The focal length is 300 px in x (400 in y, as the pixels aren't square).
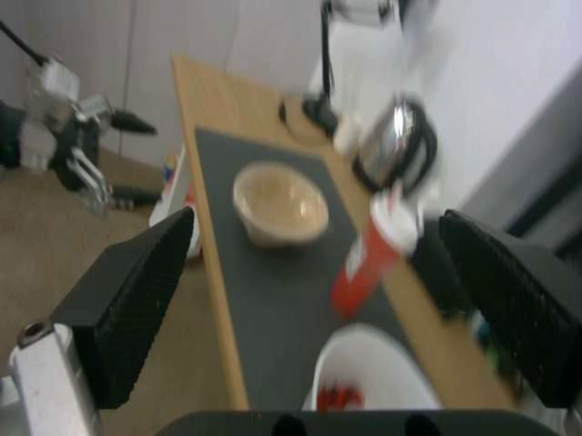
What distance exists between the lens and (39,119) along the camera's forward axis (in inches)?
12.69

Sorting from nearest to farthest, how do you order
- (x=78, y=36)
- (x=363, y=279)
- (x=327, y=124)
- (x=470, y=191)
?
1. (x=363, y=279)
2. (x=470, y=191)
3. (x=327, y=124)
4. (x=78, y=36)

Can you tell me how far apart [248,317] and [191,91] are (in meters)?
0.509

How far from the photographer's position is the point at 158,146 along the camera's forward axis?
1597 mm

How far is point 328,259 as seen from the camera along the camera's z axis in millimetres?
665

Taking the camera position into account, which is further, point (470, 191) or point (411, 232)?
point (470, 191)

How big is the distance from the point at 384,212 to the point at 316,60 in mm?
1046

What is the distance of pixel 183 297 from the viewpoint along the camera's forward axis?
1.309 meters

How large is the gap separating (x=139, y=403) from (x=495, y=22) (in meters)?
1.402

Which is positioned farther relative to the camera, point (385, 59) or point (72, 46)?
point (72, 46)

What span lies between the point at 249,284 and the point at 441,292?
518mm

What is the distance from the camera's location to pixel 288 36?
4.297ft

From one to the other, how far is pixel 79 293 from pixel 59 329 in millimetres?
11

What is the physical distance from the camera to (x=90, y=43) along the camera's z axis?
124.0cm

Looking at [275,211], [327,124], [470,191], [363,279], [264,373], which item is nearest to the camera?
[264,373]

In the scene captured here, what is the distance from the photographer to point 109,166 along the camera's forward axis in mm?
1520

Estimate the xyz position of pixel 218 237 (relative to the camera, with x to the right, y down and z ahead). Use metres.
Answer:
(-0.137, 0.028, 0.547)

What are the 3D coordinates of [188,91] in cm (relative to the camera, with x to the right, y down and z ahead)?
(-27.1, -24.7, 76.3)

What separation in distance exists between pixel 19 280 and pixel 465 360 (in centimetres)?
143.8

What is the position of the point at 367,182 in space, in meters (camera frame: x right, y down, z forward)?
(0.238, -0.083, 0.934)

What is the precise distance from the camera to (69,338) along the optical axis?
0.064 m

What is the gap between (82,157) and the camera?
35.4 cm

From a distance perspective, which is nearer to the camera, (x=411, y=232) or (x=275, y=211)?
(x=411, y=232)
